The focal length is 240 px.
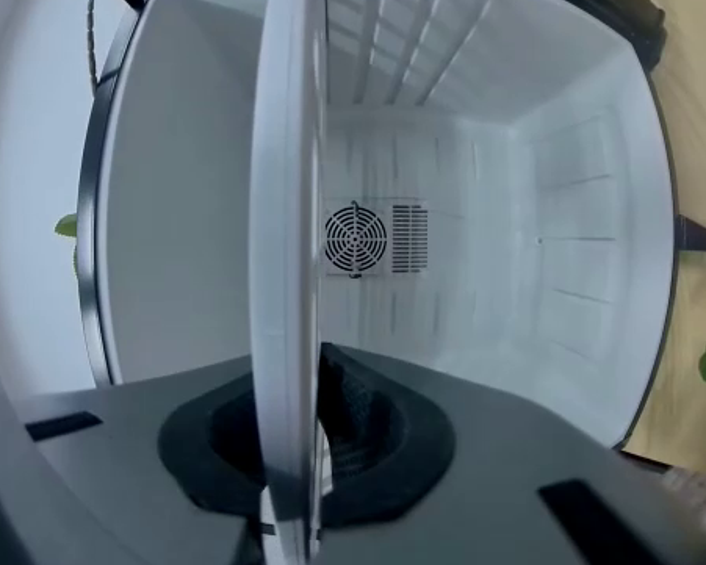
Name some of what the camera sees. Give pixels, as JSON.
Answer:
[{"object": "white shelf", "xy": [288, 154]}, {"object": "open fridge", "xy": [176, 197]}]

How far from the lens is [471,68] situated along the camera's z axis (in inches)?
6.89

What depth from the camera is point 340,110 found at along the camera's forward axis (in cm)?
25.8

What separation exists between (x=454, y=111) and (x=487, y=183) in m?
0.114

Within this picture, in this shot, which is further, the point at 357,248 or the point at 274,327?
the point at 357,248

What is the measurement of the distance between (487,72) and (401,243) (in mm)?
229

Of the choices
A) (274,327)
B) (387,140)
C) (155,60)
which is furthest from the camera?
(387,140)

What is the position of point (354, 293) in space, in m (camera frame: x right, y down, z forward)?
(0.002, 0.015, 0.321)

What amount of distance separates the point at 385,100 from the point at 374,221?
0.157m

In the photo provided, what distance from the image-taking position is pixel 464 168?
30.3 centimetres

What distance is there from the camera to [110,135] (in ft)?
0.216

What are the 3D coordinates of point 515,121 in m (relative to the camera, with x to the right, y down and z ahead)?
(0.258, -0.227, 0.277)

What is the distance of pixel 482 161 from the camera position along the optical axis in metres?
0.304

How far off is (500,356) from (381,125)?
407 mm

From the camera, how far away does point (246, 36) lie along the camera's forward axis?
0.367 feet

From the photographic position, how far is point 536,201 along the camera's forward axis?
318mm

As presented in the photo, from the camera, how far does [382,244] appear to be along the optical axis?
311 millimetres

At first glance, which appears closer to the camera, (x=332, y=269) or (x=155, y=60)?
(x=155, y=60)
